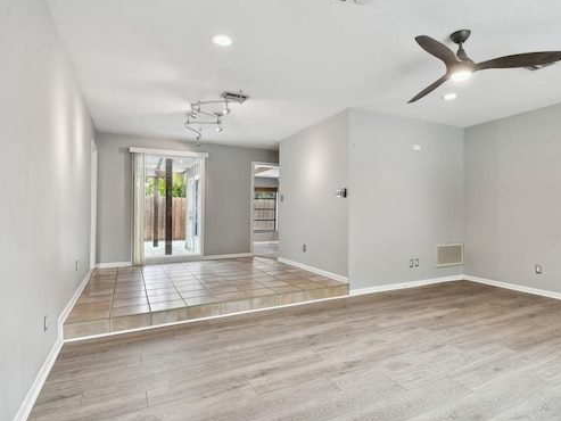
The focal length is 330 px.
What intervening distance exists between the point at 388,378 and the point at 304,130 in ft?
14.1

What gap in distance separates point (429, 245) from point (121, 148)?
5712 millimetres

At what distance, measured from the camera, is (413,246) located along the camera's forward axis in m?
4.98

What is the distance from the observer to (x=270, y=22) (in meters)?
2.52

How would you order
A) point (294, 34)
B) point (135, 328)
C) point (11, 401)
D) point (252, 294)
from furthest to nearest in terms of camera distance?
point (252, 294), point (135, 328), point (294, 34), point (11, 401)

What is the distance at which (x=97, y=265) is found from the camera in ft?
20.4

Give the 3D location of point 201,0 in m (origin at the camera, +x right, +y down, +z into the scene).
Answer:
(-0.53, -1.43, 2.30)

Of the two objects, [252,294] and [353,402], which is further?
[252,294]

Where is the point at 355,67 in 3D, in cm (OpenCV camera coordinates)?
(76, -143, 326)

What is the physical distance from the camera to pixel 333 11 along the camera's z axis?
2.35 metres

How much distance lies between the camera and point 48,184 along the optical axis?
2.55m

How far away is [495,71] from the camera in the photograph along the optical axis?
320cm

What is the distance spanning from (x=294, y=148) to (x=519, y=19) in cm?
409

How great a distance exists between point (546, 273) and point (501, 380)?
293cm

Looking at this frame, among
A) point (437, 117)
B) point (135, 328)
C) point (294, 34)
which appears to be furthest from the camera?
point (437, 117)

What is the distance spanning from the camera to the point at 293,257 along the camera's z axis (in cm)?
606

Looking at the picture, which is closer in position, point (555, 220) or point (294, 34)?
point (294, 34)

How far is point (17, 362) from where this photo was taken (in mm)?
1891

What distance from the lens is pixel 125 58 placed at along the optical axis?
3.24 meters

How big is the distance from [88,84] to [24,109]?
89.8 inches

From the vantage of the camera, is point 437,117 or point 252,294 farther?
point 437,117

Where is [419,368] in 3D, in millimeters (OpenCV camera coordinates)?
(1028, 1160, 2397)

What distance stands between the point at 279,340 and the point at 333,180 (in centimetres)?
256
